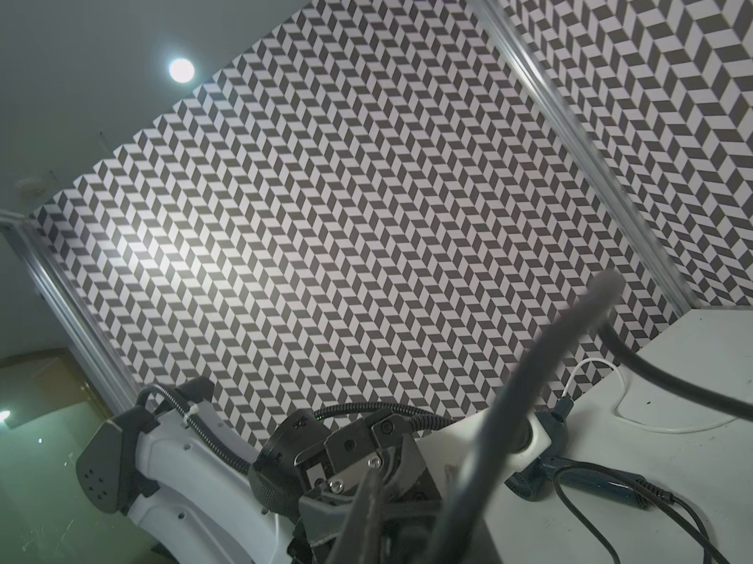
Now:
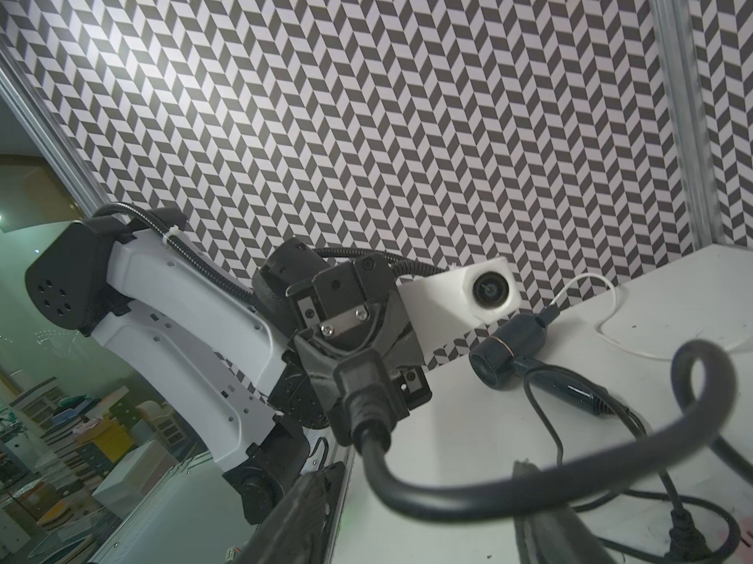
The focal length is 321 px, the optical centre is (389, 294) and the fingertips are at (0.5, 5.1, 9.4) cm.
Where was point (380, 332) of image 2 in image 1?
[396, 475]
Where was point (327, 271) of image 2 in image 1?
[340, 430]
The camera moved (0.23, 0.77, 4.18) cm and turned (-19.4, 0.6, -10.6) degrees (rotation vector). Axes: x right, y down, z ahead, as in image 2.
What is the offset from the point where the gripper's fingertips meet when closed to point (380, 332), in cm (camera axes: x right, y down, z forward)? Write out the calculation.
In image 1: (396, 475)
Lens distortion: small, but non-square pixels can throw off triangulation
Estimated depth ≈ 18.7 cm
Right of the camera = (x − centre x) × depth / focal length = (380 − 389) × 18.7 / 321 = -0.5 cm
Down from the camera = (y − centre y) × depth / focal length = (332 − 294) × 18.7 / 321 = 2.2 cm
From the fingertips = (right, down, depth) − fingertips = (-0.5, 2.2, 18.7) − (0.5, 5.1, 9.4) = (-1.0, -2.9, 9.3) cm
Between the fingers? no
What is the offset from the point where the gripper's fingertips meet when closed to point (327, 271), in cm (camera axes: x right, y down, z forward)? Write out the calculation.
In image 1: (340, 430)
Lens distortion: small, but non-square pixels can throw off triangulation
Estimated depth ≈ 20.0 cm
Right of the camera = (x − centre x) × depth / focal length = (327 − 389) × 20.0 / 321 = -3.9 cm
Down from the camera = (y − centre y) × depth / focal length = (271 − 294) × 20.0 / 321 = -1.4 cm
From the fingertips = (right, down, depth) − fingertips = (-3.9, -1.4, 20.0) − (0.5, 5.1, 9.4) = (-4.4, -6.5, 10.6) cm
Between the fingers? no
